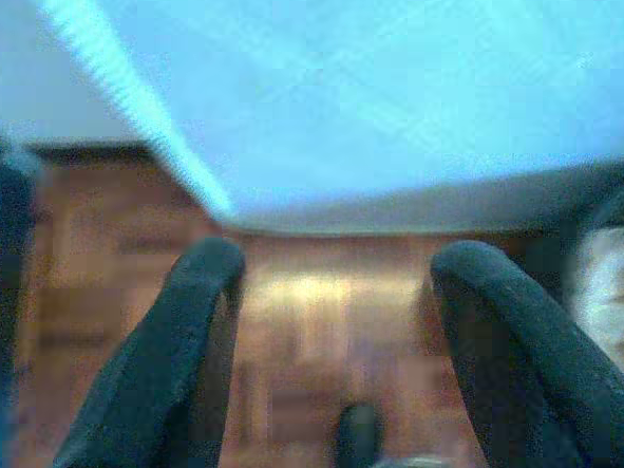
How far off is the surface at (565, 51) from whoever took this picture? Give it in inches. 11.1 in
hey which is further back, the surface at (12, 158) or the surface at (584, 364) the surface at (12, 158)
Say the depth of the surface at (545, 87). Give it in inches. 12.6 in
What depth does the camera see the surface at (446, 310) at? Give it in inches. 3.9 in
